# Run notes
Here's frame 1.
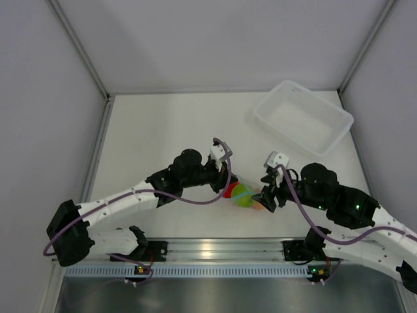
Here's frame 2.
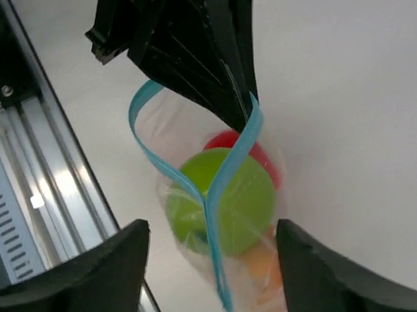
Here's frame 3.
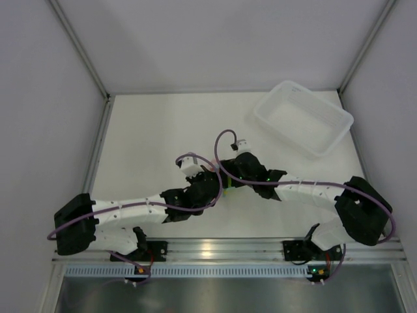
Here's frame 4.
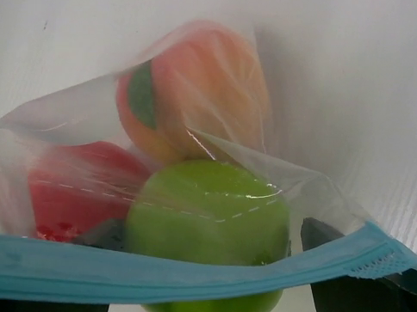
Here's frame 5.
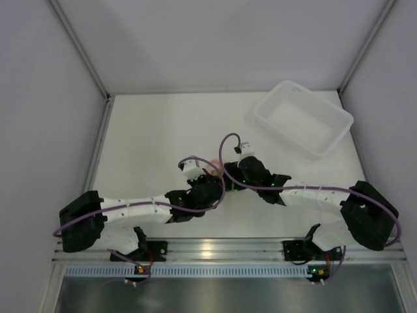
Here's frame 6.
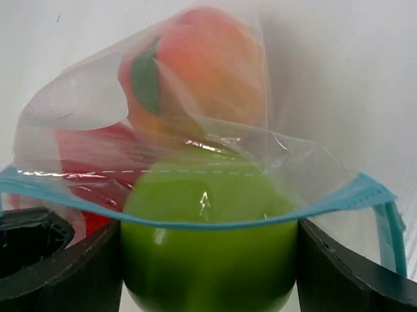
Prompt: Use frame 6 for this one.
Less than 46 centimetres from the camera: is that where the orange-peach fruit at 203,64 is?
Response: Yes

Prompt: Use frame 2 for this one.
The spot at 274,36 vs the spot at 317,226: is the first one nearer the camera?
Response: No

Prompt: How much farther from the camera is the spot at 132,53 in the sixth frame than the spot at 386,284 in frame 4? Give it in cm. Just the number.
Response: 16.9

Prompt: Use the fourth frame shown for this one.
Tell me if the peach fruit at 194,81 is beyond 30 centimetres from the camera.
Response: No

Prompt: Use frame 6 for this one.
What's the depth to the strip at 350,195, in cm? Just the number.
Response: 18.6

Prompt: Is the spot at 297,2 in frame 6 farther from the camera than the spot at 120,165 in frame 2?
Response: No

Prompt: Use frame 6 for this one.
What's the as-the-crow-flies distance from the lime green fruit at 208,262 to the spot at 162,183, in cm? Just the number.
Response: 3.1

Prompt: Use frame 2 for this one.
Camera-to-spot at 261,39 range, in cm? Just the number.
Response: 46.6

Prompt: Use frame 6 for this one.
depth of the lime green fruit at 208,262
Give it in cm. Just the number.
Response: 10.6

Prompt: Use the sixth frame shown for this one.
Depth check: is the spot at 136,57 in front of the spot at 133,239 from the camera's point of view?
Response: No

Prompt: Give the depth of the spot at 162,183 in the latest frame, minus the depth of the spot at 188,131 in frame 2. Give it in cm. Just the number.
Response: -30.7

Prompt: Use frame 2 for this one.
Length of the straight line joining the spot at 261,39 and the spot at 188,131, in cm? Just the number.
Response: 16.6

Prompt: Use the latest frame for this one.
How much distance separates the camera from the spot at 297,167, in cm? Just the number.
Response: 19.9

